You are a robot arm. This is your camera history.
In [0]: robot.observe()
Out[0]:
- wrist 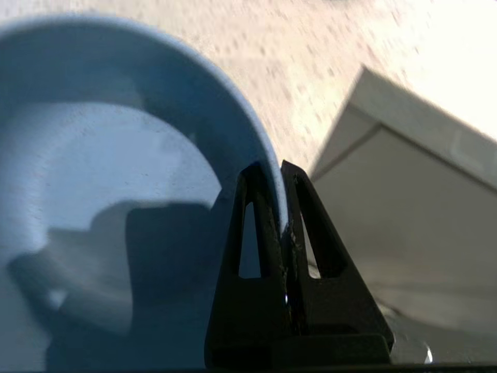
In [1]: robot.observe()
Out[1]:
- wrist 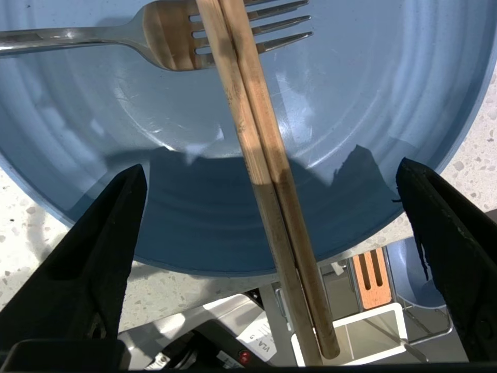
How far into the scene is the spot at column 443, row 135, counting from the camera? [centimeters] Around 13.1cm.
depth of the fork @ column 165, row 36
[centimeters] Around 12.7cm.
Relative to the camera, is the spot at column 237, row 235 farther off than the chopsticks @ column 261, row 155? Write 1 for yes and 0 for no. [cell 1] 1
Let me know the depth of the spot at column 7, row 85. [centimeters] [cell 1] Around 12.7cm.
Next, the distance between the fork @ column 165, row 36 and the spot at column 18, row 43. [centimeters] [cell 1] Around 5.5cm.
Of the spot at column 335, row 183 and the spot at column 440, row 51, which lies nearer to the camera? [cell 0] The spot at column 440, row 51.
